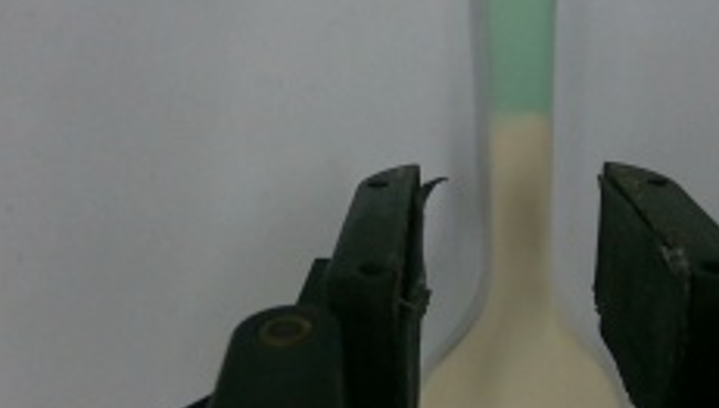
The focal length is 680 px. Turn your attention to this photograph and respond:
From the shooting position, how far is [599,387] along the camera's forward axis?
115 mm

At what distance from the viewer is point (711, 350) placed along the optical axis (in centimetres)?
6.6

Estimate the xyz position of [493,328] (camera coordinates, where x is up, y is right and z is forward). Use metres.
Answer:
(-0.022, 0.023, 0.117)

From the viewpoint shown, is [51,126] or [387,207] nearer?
[387,207]

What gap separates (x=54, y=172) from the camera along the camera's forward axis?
0.14 metres

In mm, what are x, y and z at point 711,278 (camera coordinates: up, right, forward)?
(-8, 36, 65)

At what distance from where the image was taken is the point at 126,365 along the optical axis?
0.469ft

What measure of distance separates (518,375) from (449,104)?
0.05 m

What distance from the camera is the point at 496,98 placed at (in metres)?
0.13

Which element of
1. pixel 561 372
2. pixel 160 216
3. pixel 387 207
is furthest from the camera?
pixel 160 216

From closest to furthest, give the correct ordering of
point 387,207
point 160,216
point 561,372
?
point 387,207 → point 561,372 → point 160,216

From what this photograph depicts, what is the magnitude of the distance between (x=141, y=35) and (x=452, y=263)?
0.07m

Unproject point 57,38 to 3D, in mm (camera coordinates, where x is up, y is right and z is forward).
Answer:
(32, -58, 138)

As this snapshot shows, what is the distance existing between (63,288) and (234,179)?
0.04 m

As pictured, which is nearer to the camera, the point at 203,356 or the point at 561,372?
the point at 561,372

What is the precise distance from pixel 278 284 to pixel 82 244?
1.55 inches

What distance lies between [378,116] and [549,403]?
0.06 metres

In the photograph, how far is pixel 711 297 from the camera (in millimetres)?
65

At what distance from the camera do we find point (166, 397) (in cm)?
14.2

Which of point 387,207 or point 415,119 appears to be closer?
point 387,207

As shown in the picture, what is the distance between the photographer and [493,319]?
11.6 centimetres

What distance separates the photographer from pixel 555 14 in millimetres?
123
